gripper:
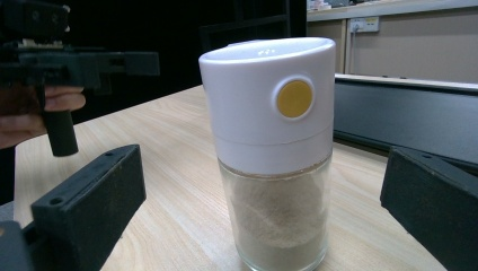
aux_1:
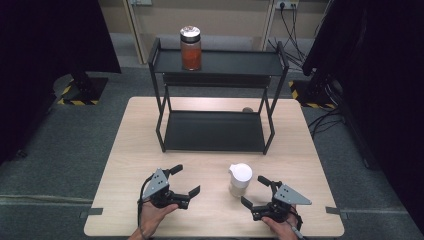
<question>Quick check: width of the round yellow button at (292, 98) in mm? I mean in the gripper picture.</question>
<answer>about 12 mm</answer>
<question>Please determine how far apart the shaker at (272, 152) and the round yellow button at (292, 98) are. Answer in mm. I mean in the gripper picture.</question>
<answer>about 23 mm</answer>
